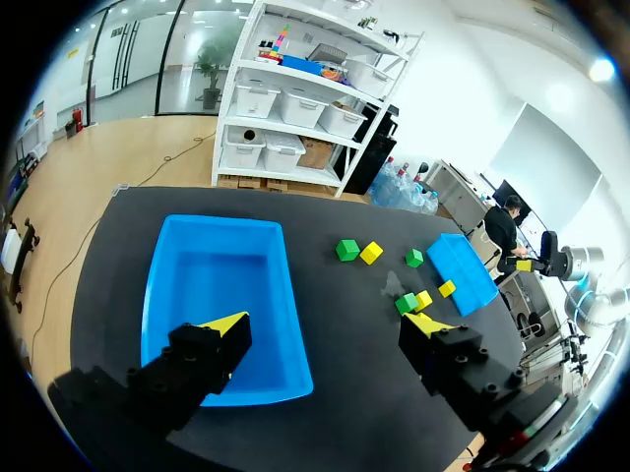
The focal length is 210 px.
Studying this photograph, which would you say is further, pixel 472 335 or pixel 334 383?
pixel 334 383

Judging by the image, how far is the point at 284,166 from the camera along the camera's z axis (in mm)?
1530

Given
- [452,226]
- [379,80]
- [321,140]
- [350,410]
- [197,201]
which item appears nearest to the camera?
[350,410]

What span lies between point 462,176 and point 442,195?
0.596 metres

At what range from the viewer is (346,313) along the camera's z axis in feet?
1.057

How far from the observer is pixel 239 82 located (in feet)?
3.433

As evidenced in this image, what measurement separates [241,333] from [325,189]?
191.3cm

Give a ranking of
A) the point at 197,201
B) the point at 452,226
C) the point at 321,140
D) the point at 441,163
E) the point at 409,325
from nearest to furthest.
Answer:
the point at 409,325 < the point at 197,201 < the point at 452,226 < the point at 321,140 < the point at 441,163

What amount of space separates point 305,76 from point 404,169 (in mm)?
1470

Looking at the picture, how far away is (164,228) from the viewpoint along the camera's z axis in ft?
0.686

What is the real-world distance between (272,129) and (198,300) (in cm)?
130.2

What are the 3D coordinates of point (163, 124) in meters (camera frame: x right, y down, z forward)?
(-1.986, -1.437, 1.671)

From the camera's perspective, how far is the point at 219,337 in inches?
2.86

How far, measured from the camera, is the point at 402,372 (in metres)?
0.278

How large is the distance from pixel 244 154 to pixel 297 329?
143.8cm

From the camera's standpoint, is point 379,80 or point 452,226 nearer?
point 452,226

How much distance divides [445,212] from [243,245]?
3091 millimetres

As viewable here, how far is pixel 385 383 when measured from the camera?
0.255 meters

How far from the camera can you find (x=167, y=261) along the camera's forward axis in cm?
21.6

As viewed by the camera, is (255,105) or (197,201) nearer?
(197,201)

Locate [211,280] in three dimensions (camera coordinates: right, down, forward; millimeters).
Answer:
(-163, 58, 263)

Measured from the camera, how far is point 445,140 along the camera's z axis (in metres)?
2.196

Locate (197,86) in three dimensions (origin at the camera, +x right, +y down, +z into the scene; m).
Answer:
(-1.632, -1.984, 1.714)
